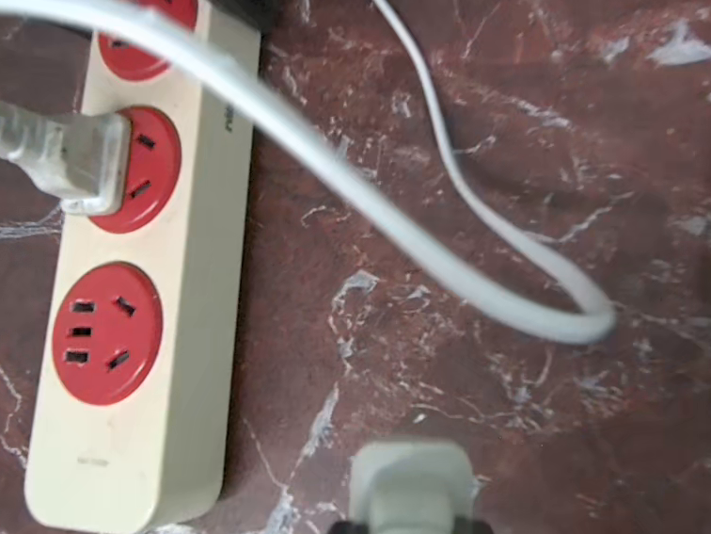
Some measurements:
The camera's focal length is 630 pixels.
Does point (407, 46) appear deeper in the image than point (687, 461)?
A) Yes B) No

A) Yes

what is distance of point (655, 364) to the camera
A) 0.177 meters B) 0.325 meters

A) 0.177 meters

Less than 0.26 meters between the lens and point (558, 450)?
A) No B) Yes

B) Yes

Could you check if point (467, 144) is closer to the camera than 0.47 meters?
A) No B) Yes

B) Yes

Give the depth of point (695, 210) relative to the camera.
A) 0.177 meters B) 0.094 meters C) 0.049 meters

A) 0.177 meters

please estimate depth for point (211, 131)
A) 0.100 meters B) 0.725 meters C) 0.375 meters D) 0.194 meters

D) 0.194 meters

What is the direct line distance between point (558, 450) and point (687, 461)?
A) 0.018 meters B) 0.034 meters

B) 0.034 meters

